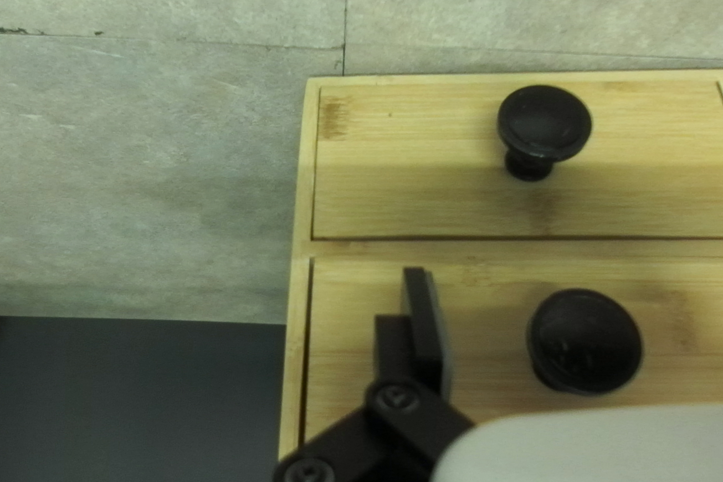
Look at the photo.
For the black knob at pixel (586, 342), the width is 3 cm.
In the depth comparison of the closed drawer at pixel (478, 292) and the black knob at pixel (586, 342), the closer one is the black knob.
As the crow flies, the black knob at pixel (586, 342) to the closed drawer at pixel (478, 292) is 4 cm.
